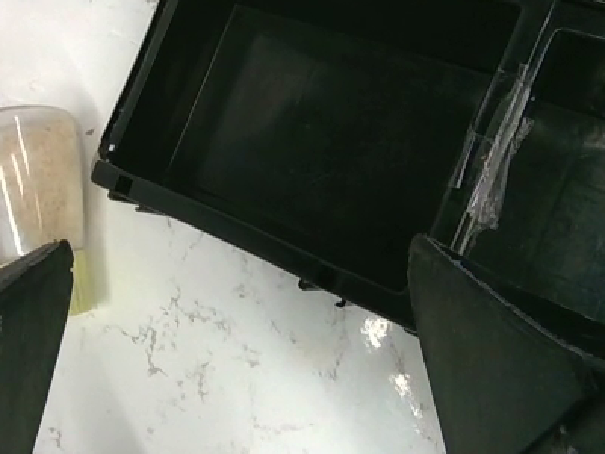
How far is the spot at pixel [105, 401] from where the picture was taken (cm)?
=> 31.4
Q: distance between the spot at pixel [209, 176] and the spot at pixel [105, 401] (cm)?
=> 13.2
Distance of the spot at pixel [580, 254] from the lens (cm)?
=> 26.2
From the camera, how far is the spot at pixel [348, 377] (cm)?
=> 28.4
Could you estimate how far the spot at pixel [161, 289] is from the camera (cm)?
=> 31.0
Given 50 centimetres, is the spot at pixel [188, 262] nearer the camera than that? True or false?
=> True
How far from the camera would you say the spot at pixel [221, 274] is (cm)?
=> 30.2
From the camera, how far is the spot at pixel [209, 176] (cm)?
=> 30.5
